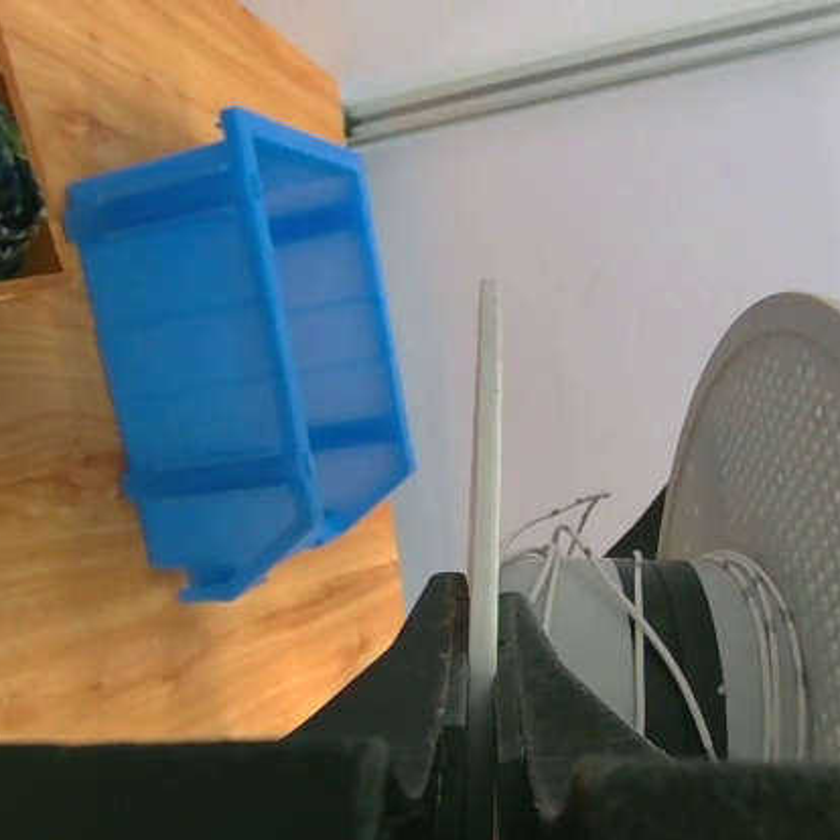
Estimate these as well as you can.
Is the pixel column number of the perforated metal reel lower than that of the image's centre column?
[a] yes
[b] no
[b]
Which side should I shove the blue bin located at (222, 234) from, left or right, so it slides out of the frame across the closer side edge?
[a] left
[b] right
[b]
